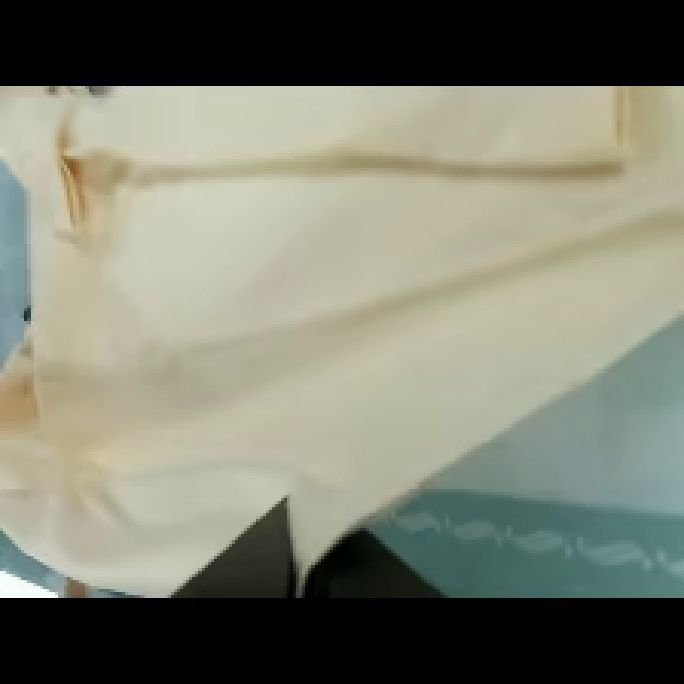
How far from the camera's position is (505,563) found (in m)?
0.346

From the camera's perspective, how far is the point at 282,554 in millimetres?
152

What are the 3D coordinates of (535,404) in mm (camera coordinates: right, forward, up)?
(111, 325, -11)

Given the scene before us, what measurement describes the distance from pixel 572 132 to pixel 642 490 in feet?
0.502

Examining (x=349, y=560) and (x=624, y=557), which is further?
(x=624, y=557)

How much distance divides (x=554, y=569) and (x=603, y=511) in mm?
39

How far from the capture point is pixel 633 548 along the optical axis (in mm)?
303

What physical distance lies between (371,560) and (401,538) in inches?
9.78

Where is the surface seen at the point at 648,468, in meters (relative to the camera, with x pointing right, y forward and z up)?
(0.147, 0.294, -0.037)

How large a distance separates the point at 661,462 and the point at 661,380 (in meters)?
0.034

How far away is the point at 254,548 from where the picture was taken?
0.155 metres

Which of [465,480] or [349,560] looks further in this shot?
[465,480]

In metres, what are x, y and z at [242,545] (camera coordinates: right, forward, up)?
(-0.012, 0.156, -0.037)

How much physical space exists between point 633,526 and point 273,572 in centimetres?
22.0

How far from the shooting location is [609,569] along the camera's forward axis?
312 millimetres

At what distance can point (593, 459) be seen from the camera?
309 mm

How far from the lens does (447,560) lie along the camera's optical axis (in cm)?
36.8

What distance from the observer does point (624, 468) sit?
300 mm

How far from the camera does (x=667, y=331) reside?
0.284m

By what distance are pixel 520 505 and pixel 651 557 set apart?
0.059 metres

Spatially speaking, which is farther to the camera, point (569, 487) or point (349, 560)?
point (569, 487)
